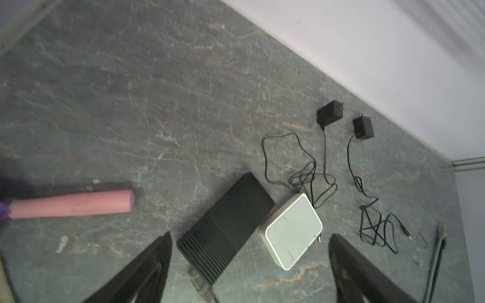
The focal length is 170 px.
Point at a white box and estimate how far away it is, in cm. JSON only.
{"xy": [290, 229], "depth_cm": 28.5}
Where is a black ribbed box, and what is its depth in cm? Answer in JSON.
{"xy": [209, 245], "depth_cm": 22.9}
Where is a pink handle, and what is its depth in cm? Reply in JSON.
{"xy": [105, 202], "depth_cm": 19.8}
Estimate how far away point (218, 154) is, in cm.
29.0
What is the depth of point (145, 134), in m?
0.254
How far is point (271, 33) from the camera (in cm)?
41.9
